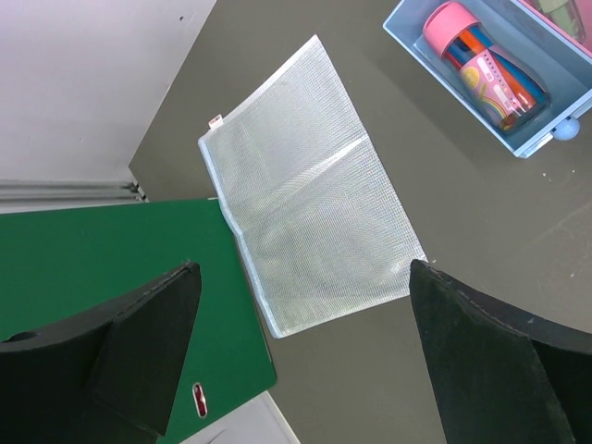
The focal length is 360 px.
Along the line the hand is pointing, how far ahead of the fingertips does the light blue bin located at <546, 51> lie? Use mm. ~226 millimetres
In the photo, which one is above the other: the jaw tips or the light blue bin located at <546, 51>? the light blue bin located at <546, 51>
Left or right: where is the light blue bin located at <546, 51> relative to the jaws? right
